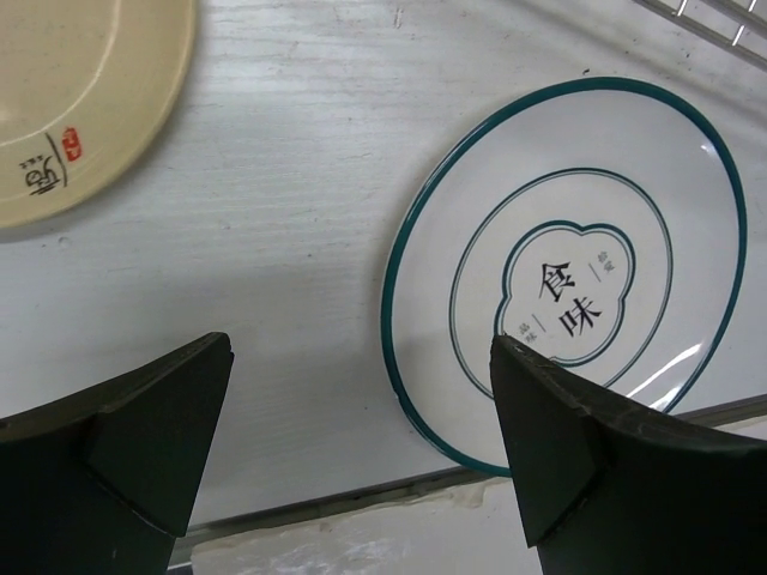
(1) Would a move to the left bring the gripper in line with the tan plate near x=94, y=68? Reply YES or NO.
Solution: YES
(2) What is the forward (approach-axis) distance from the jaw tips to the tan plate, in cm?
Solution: 6 centimeters
